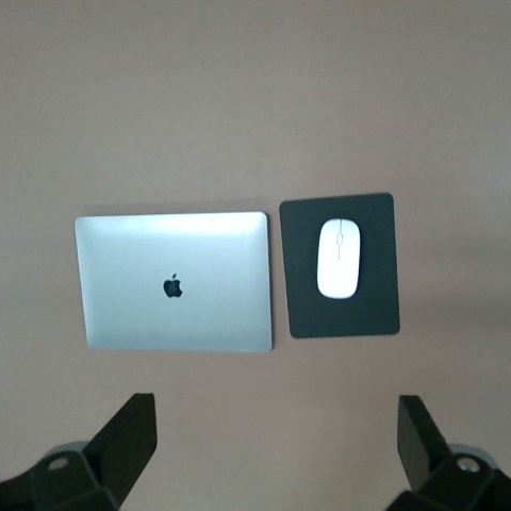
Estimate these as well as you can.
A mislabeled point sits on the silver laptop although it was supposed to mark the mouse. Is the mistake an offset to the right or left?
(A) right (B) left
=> B
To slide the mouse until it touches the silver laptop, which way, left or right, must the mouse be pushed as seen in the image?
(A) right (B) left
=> B
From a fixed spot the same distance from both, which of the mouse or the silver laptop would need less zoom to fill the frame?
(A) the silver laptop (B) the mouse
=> A
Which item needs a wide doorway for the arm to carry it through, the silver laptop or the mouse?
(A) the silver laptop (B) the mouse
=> A
